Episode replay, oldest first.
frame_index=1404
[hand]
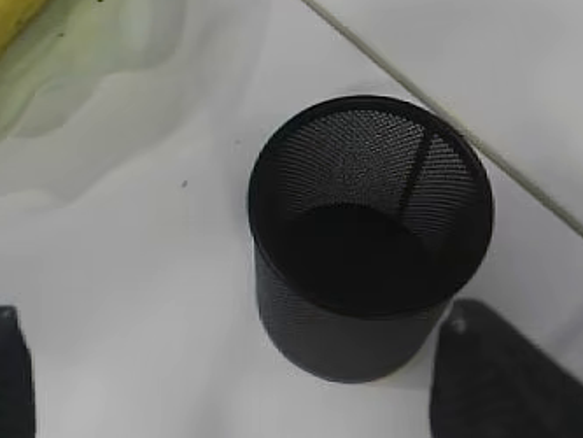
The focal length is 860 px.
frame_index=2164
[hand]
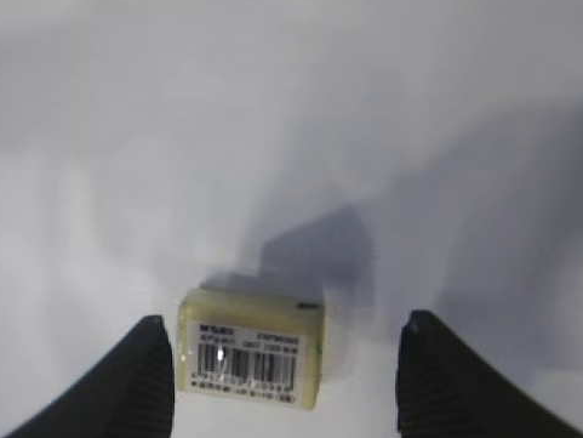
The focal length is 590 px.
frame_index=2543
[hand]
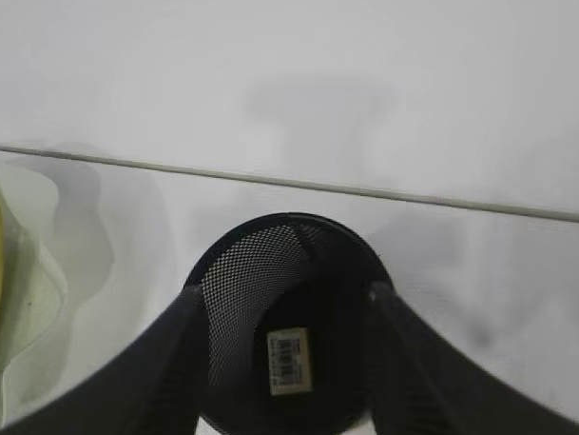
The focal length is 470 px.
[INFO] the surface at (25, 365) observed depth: 0.251 m
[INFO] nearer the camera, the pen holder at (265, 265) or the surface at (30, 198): the pen holder at (265, 265)
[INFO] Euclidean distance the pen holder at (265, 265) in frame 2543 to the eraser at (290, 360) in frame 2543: 0.063 m
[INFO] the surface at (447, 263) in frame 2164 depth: 0.129 m
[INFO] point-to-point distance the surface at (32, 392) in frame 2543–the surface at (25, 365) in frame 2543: 0.050 m
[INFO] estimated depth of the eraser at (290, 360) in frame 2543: 0.252 m
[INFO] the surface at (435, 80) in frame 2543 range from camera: 0.304 m
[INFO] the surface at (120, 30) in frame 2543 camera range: 0.399 m
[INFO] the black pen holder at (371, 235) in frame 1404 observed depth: 0.394 m
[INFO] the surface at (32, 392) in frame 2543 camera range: 0.289 m
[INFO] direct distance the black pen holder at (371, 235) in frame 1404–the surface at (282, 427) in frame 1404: 0.093 m
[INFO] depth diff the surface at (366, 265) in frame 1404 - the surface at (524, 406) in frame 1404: 0.295 m
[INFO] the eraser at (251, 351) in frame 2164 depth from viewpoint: 0.132 m
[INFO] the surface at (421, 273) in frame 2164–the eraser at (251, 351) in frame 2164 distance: 0.041 m
